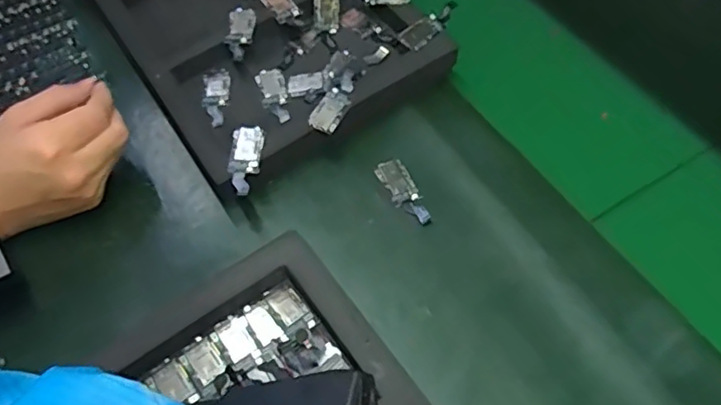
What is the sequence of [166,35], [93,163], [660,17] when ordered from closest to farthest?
[93,163], [166,35], [660,17]

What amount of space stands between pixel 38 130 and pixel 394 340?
10.70 inches

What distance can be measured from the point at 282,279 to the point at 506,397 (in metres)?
0.159

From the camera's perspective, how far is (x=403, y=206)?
441 mm

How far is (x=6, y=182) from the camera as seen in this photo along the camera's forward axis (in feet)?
1.231

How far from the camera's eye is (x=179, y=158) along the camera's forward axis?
0.463 m

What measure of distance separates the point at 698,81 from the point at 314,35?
567 millimetres

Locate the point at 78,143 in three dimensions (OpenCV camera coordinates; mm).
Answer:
(-188, -39, 386)

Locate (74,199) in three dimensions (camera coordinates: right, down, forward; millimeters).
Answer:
(-198, -2, 401)

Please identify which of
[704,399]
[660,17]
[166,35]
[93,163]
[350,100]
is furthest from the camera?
[660,17]

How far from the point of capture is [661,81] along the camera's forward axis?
0.848 m

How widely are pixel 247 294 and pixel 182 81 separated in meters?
0.200

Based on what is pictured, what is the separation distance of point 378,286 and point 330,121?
127 millimetres

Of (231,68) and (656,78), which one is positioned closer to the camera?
(231,68)

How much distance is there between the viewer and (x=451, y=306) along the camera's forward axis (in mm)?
409

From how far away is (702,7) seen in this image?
79.1 centimetres

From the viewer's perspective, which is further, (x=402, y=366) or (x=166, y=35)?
(x=166, y=35)

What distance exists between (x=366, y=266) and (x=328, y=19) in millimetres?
233

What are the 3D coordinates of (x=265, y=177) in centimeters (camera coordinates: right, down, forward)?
(-6.9, -1.8, 42.5)

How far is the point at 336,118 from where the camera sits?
44.6 centimetres

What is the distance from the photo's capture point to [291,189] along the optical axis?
1.391 ft

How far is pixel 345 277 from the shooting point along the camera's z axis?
0.407 m
